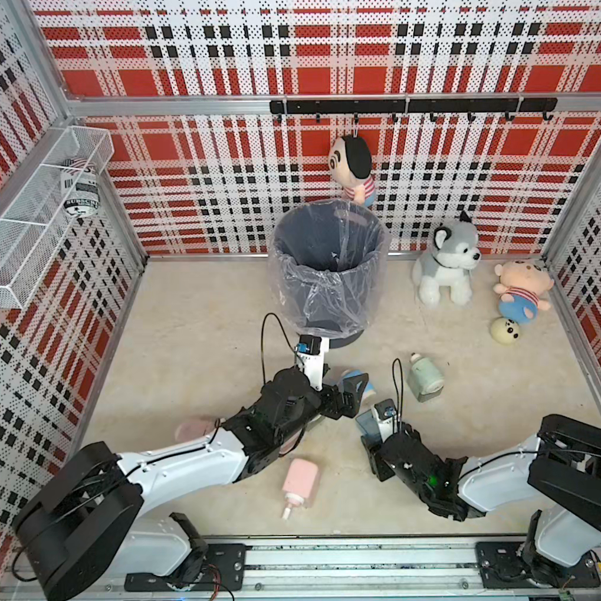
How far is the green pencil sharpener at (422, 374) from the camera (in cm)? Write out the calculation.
Actual size ≈ 10.1 cm
Endpoints: (412, 352), (433, 396)
Size in the image = √((433 - 412)² + (396 - 352)²) = 49 px
Focal length ≈ 430 px
Distance = focal length × actual size / size in the image = 430 × 10.1 / 49 = 88.6 cm
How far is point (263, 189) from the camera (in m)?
1.124
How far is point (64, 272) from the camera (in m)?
0.939
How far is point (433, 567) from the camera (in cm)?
76.1
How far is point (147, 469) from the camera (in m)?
0.482
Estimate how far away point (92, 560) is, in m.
0.406
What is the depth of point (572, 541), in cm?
57.2
